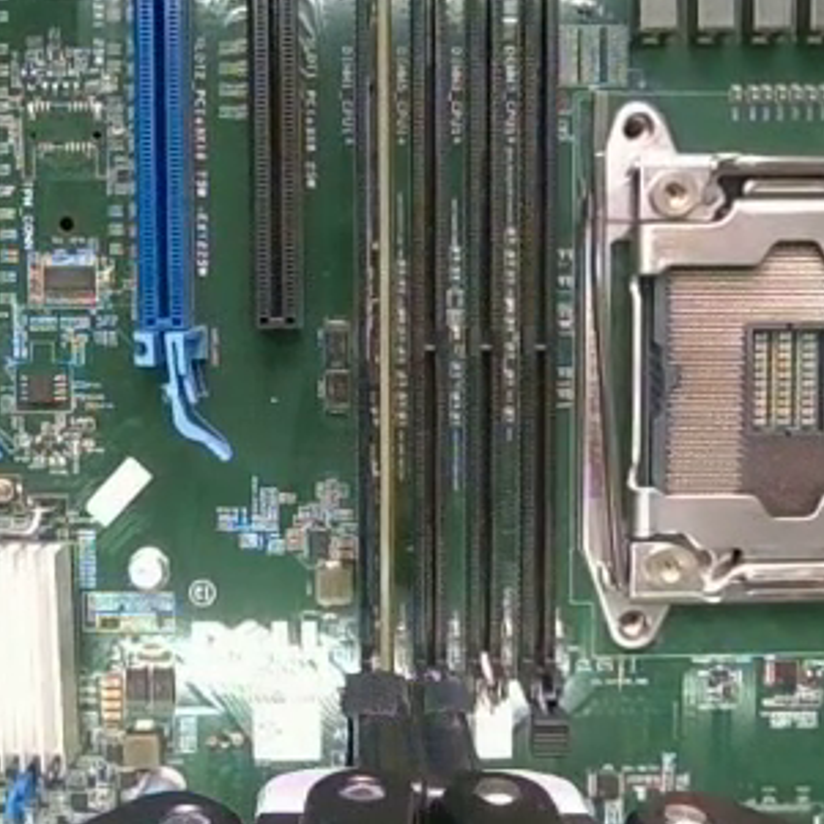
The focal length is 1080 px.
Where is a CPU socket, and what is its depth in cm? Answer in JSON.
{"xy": [781, 365], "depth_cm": 20.3}
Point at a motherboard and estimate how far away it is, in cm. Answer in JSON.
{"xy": [228, 269], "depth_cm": 20.4}
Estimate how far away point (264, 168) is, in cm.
19.7
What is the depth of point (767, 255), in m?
0.201
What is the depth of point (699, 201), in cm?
20.0
